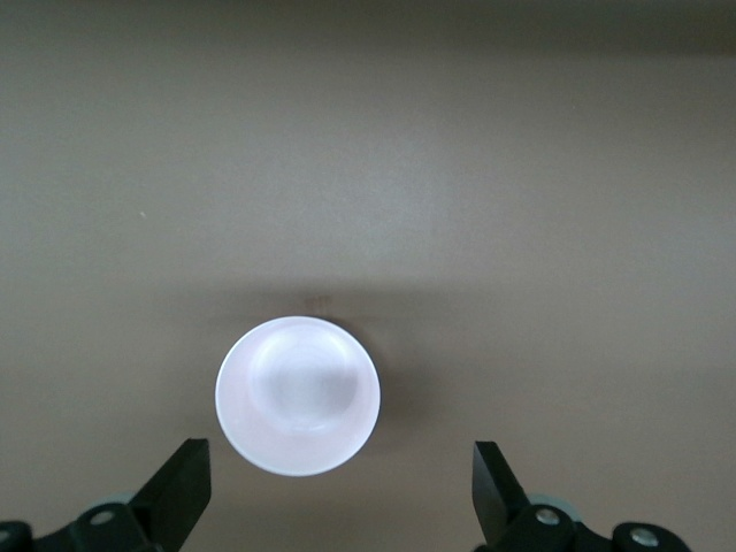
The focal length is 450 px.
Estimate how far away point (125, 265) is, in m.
0.355
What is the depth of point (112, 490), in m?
0.365
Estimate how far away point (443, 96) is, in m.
0.359
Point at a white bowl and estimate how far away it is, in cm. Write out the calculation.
Pixel: (297, 391)
Edges: (224, 432), (369, 360)
Span in pixels = sqrt((369 - 224)^2 + (432 - 360)^2) = 162 px
Physical span ≈ 11.9 cm
Distance from the camera = focal length * physical span / span in pixels = 450 * 11.9 / 162 = 33.1 cm
